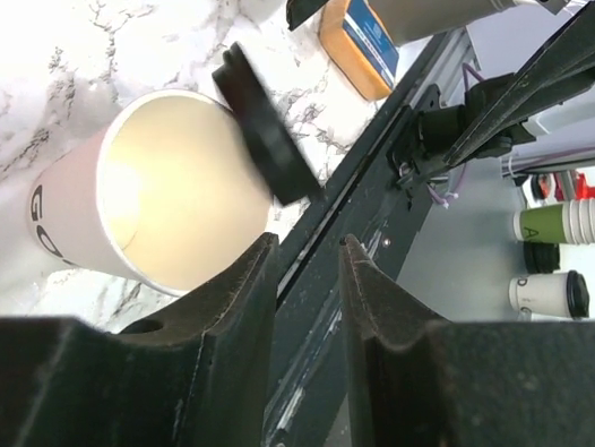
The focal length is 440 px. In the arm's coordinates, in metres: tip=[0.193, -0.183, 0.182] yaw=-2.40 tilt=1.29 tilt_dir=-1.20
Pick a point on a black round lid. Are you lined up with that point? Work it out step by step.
Black round lid: pixel (276, 157)
Spot straight below the gripper: (85, 263)
Offset right in the image: about 0.029 m
Offset up in the image: about 0.045 m
Image right, in the arm's axes = (cos(yaw), sin(yaw)) = (cos(-2.40), sin(-2.40)) = (-0.737, -0.675)
Image up, in the arm's axes = (-sin(yaw), cos(yaw)) = (0.675, -0.737)
Move = offset right * image right + offset up * image up = 0.029 * (-0.737, -0.675) + 0.045 * (0.675, -0.737) = (0.009, -0.053) m
New position = tip + move = (0.193, -0.183) + (0.009, -0.053) = (0.202, -0.236) m
Distance to move = sqrt(0.009^2 + (-0.053)^2) = 0.054 m
Lined up (within 0.02 m)? 0.054 >= 0.02, so no
